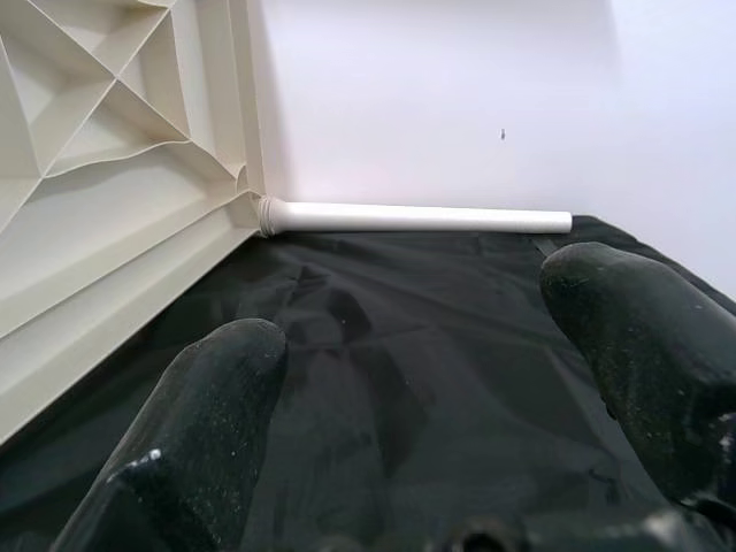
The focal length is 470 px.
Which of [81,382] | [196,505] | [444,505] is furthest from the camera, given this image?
[81,382]

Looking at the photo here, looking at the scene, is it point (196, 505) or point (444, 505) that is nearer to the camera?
point (196, 505)

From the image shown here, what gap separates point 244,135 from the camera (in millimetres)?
484

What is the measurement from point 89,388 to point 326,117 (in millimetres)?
376

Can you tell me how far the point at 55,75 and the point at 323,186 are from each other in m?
0.306

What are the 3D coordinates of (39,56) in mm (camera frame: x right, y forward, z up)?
(-182, 256, 118)

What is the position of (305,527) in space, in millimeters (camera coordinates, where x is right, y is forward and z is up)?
(-23, 168, -94)

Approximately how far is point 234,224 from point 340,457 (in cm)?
33.3

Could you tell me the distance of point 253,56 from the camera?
0.497m

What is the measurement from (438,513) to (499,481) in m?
0.035

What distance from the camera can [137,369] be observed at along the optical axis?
25.8 centimetres

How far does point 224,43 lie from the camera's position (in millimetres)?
447

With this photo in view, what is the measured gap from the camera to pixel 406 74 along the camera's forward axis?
508 millimetres

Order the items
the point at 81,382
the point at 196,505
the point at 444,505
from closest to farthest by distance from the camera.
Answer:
the point at 196,505
the point at 444,505
the point at 81,382

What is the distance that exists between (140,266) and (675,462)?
339mm

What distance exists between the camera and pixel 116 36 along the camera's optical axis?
1.013 feet

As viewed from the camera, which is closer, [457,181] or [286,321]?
[286,321]

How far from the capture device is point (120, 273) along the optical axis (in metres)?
0.309

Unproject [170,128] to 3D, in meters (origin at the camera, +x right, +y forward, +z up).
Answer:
(-0.148, 0.346, 0.106)

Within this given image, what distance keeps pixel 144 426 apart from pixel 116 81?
28.5 centimetres

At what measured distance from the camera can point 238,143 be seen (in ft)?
1.568

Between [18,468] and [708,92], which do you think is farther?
[708,92]

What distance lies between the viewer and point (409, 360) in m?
0.297
